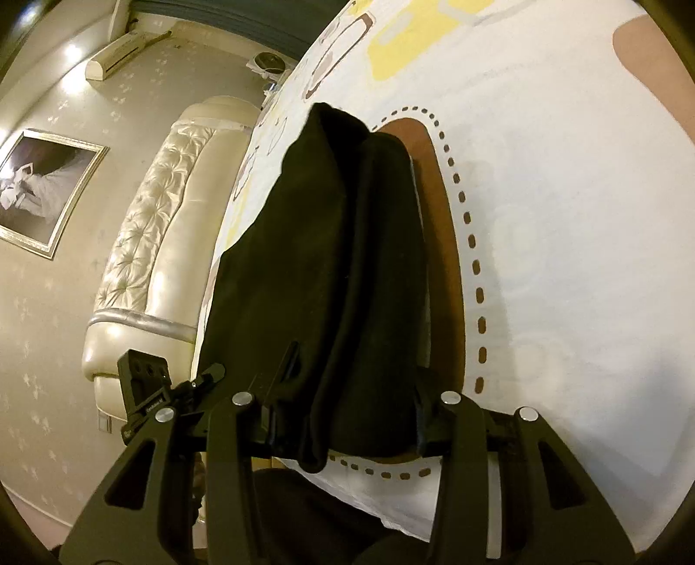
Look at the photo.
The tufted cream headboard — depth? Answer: approx. 97.5cm
